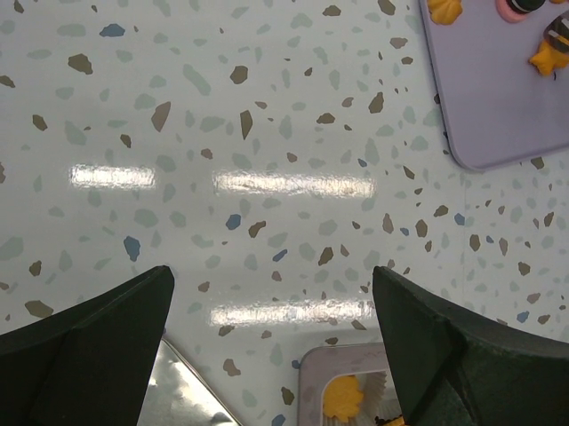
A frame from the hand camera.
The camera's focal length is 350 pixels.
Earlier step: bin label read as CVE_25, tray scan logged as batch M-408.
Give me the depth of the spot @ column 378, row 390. 31.9 cm
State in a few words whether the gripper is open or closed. Open
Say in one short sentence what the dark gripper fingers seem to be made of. They seem to be made of black plastic or rubber.
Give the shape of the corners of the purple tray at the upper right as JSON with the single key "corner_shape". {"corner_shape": "rounded"}
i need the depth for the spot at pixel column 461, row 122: 37.5 cm
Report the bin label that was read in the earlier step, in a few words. CVE_25
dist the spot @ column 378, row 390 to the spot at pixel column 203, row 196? 24.0 cm
